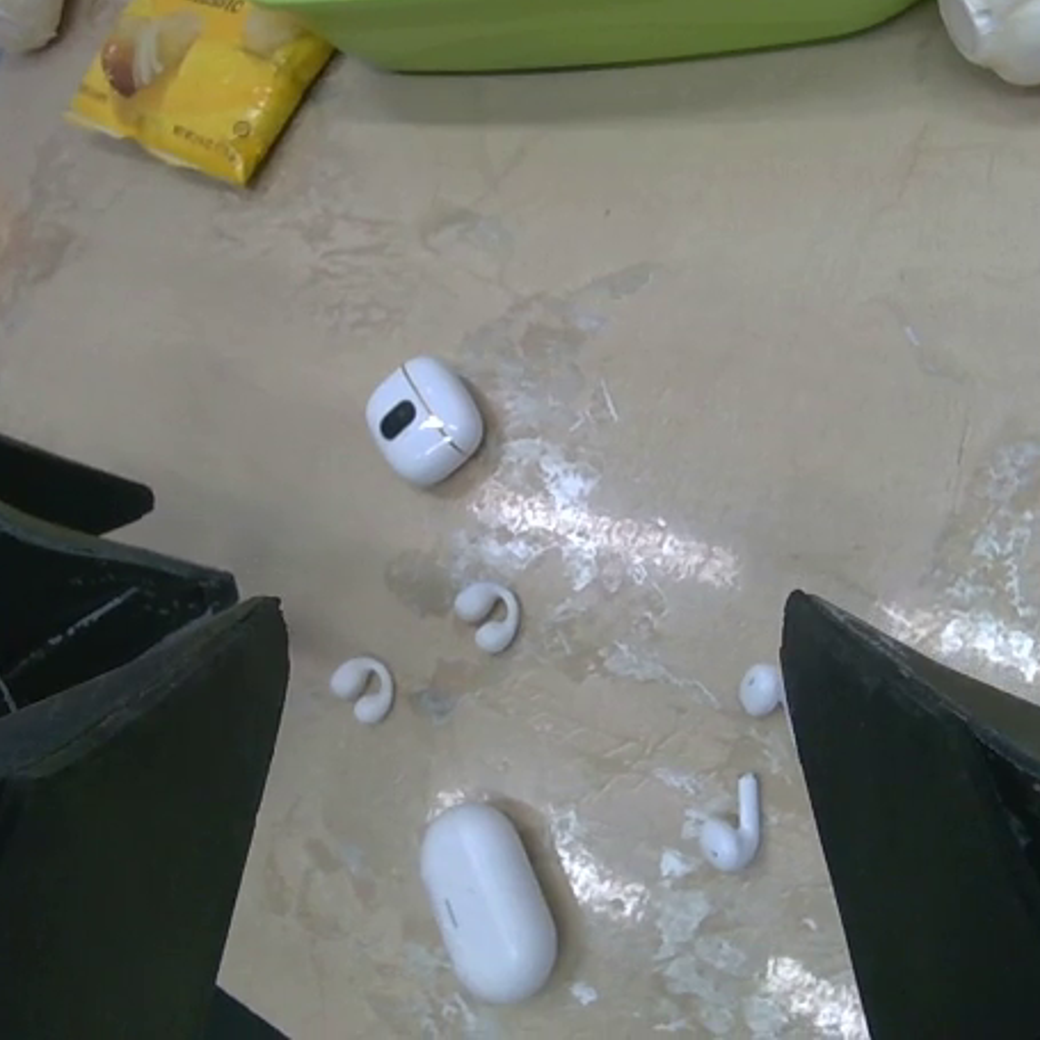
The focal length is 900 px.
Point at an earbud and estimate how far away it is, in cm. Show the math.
Location: (346, 684)
Endpoints: (345, 664), (388, 711)
Size in pixels = sqrt((388 - 345)**2 + (711 - 664)**2) = 64 px
True size ~ 2.6 cm
Distance = focal length * true size / size in pixels = 900 * 2.6 / 64 = 36.6 cm
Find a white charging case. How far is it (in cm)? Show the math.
Location: (488, 904)
Endpoints: (436, 924), (538, 883)
Size in pixels = sqrt((538 - 436)**2 + (924 - 883)**2) = 110 px
True size ~ 3.8 cm
Distance = focal length * true size / size in pixels = 900 * 3.8 / 110 = 31.1 cm
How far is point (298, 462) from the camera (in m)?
0.424
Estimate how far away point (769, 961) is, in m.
0.282
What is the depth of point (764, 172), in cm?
35.8
